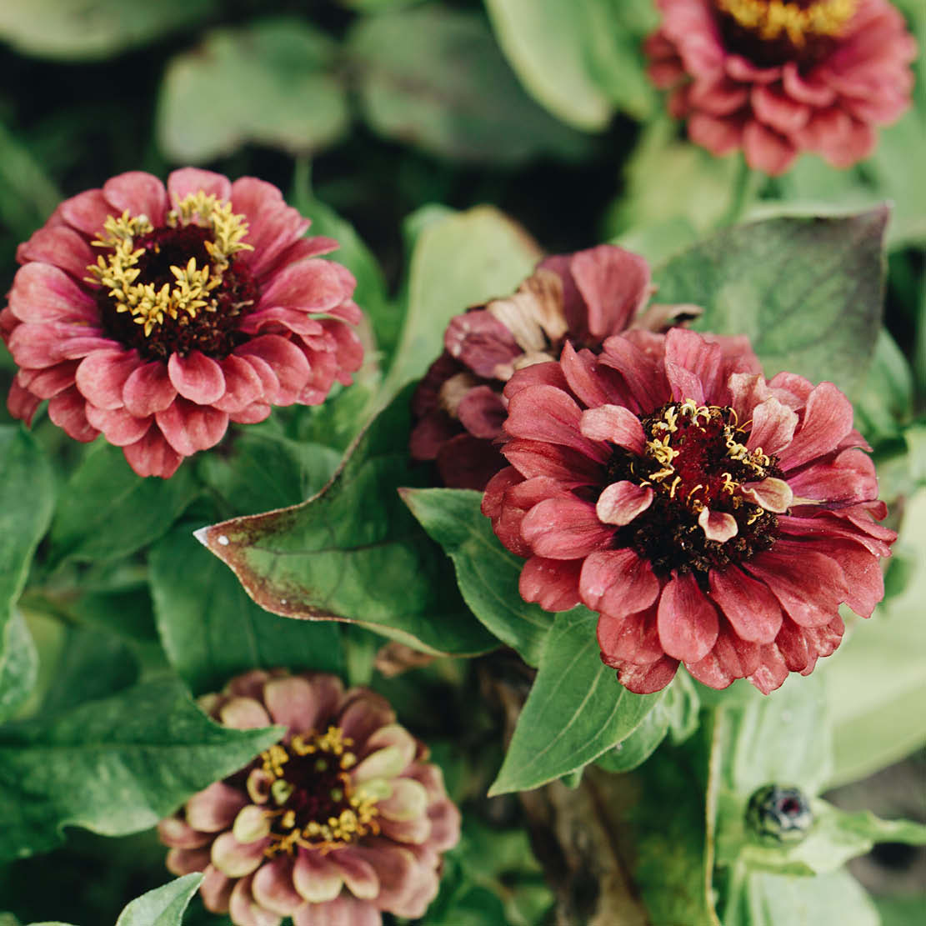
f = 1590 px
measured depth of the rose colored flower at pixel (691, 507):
23.1 cm
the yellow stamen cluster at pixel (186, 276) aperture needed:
2.4 cm
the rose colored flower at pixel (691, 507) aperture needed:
6.0 cm
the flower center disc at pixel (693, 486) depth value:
23.2 cm
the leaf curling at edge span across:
4.1 cm
